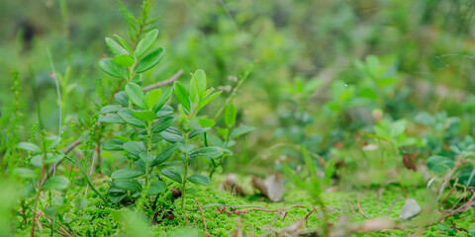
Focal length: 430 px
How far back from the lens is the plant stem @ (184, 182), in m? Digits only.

0.30

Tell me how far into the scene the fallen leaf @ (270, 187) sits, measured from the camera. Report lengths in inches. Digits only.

16

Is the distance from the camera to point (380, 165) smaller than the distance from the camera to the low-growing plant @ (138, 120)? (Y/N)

N.

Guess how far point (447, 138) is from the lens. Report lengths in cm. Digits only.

45

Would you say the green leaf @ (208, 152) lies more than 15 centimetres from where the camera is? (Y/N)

Y.

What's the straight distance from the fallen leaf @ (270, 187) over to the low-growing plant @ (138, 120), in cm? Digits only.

16

